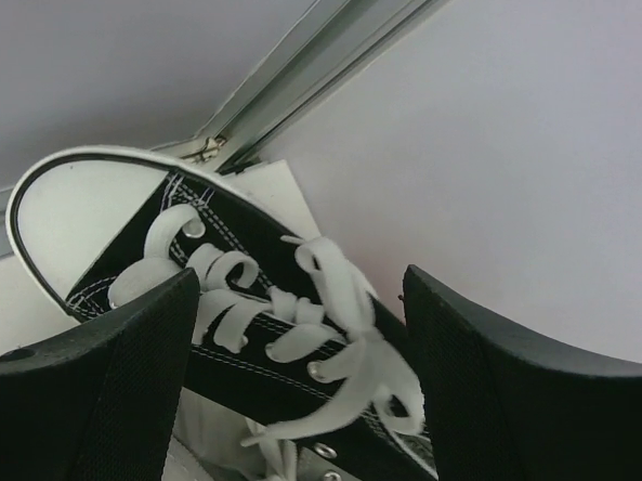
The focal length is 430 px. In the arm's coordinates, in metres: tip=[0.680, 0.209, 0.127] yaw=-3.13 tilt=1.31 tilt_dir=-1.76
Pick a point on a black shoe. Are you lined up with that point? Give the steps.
Black shoe: pixel (133, 216)
Where the gripper would land if lowered vertically: (276, 282)
Error right in the picture ≈ -0.045 m
Error up in the picture ≈ 0.030 m
Picture right, in the arm's axes = (cos(yaw), sin(yaw)) = (cos(-3.13), sin(-3.13)) = (-1.000, -0.012)
Picture up, in the arm's axes = (-sin(yaw), cos(yaw)) = (0.012, -1.000)
Move = error right · picture right + error up · picture up = -0.045 · (-1.000, -0.012) + 0.030 · (0.012, -1.000) = (0.045, -0.029) m
Target = tip + move = (0.680, 0.209) + (0.045, -0.029) = (0.725, 0.180) m
Distance to move = √(0.045² + (-0.029)²) = 0.054 m
Lined up (within 0.02 m)? 0.054 ≥ 0.02, so no
